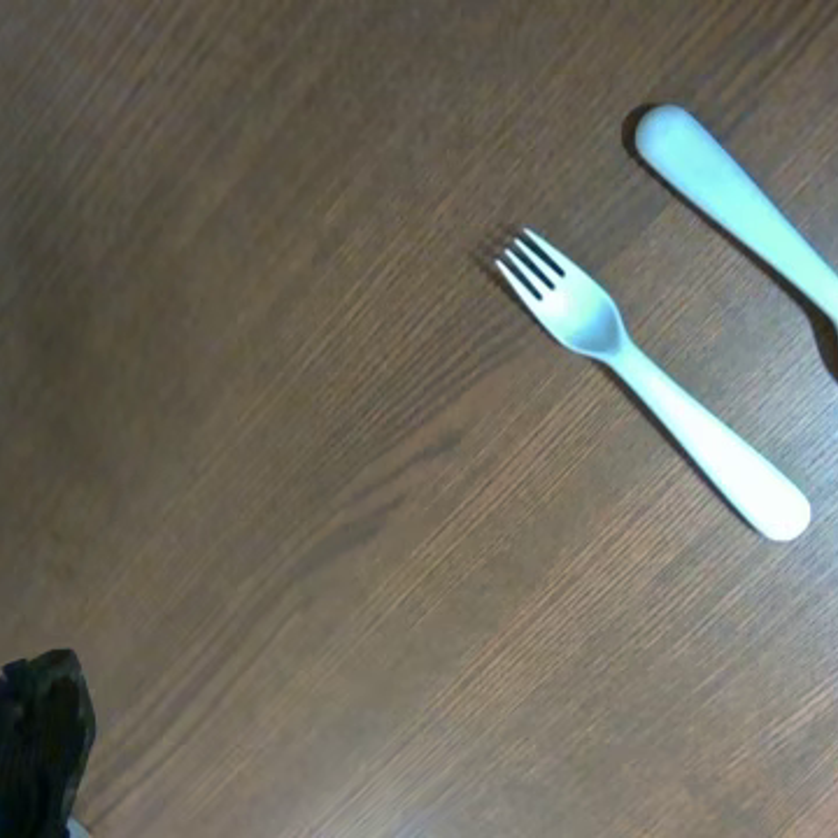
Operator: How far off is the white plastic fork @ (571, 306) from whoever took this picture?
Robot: approx. 29.2 cm
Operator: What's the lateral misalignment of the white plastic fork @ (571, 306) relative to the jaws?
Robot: right 4.4 cm
